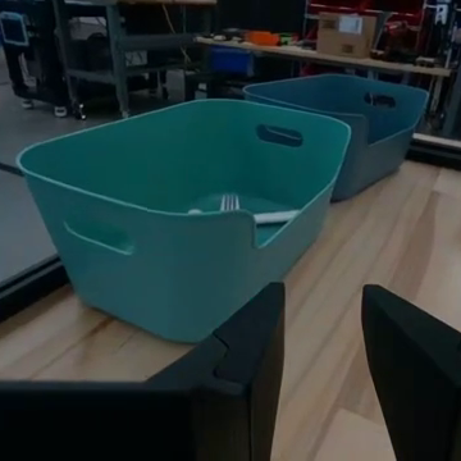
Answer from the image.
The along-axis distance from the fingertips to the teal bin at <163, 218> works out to 12.4 cm.
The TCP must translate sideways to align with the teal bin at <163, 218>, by 8.3 cm left.
